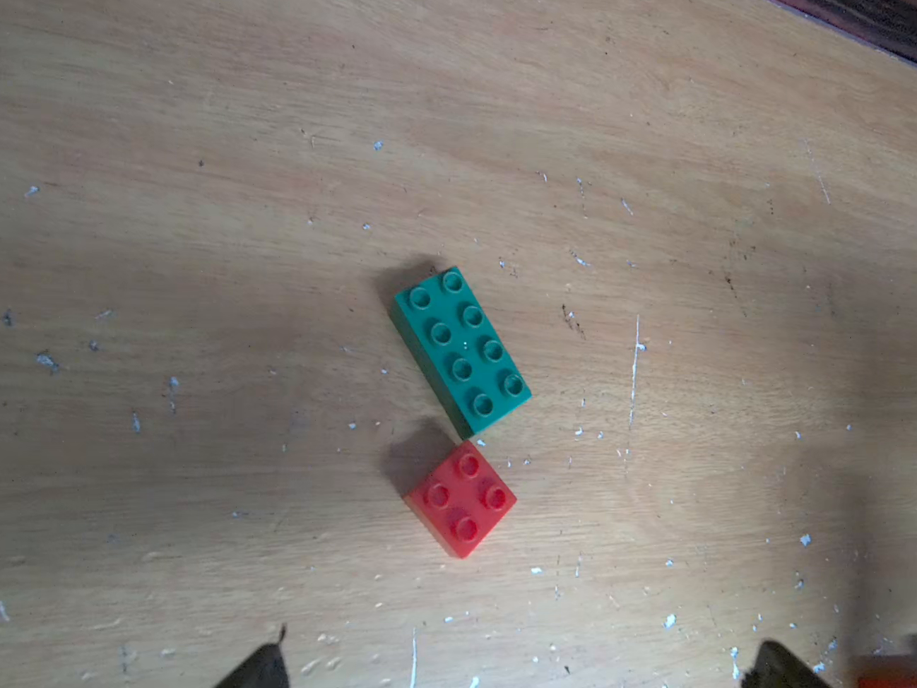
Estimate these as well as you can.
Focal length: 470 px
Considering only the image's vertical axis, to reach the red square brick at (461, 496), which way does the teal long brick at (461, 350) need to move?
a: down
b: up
a: down

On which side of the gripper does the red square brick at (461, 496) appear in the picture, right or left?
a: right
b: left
b: left

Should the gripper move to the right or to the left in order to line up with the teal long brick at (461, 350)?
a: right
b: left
b: left

